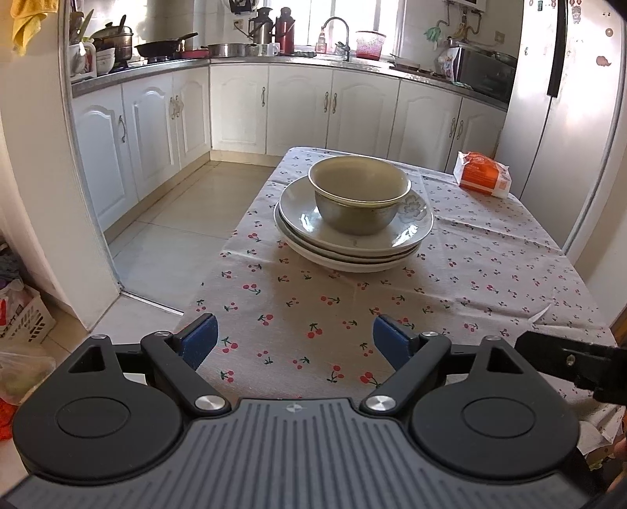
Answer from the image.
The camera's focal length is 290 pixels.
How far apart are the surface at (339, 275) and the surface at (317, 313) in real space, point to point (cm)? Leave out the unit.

5.5

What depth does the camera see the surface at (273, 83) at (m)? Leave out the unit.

1.546

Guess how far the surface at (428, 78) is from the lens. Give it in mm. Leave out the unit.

1314

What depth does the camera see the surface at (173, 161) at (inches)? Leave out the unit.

52.5

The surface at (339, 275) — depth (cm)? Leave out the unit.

28.2

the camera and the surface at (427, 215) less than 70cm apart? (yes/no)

yes

